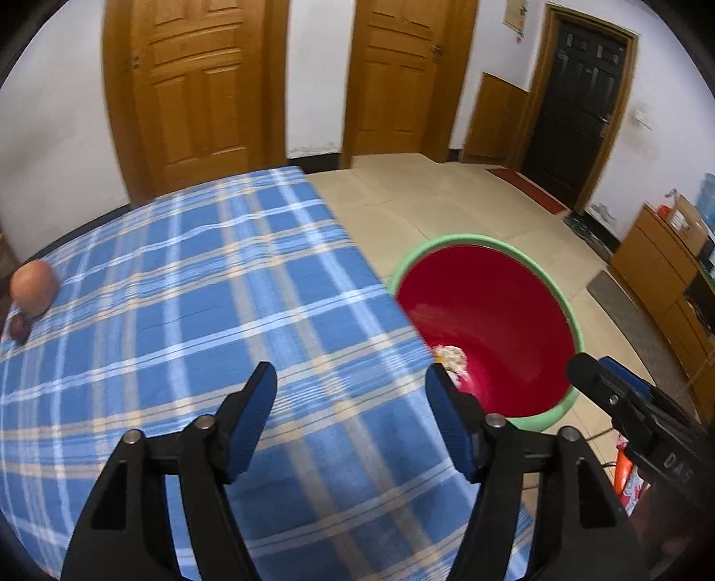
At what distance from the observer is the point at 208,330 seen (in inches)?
7.56

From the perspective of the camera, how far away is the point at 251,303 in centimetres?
21.3

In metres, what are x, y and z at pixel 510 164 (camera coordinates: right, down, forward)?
(1.595, -1.338, 2.246)

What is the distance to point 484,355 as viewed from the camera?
0.430 metres

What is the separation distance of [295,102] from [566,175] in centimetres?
232.6

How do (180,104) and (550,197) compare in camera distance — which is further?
(550,197)

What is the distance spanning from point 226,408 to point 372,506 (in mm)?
109

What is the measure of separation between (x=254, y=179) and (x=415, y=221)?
1096mm

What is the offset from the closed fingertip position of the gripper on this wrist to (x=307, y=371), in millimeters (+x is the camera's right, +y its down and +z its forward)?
(-32, 16, 49)

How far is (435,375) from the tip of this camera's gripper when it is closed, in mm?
42

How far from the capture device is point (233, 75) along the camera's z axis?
1061 millimetres

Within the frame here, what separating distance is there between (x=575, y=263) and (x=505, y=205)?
0.634m

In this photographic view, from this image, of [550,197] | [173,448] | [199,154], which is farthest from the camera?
[550,197]

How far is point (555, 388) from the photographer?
0.235 m

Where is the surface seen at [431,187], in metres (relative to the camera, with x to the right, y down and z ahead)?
(0.495, -0.695, 1.631)

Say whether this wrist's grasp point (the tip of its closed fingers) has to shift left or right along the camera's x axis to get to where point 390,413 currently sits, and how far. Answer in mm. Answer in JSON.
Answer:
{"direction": "right", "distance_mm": 23}

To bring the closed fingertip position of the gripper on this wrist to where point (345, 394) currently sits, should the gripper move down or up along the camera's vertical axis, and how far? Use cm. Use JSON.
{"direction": "down", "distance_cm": 3.0}

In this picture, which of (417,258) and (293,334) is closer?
(293,334)

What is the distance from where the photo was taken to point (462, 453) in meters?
0.070

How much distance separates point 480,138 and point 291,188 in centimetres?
234.4

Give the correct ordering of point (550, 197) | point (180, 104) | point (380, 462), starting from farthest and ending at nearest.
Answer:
1. point (550, 197)
2. point (180, 104)
3. point (380, 462)

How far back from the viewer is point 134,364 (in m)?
0.162

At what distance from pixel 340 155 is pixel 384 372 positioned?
1691mm

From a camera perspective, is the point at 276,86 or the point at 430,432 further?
the point at 276,86

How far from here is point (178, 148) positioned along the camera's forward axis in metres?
1.220

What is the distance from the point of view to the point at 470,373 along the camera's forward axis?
1.464 feet

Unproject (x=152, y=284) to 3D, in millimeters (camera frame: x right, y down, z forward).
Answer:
(-197, -11, 215)
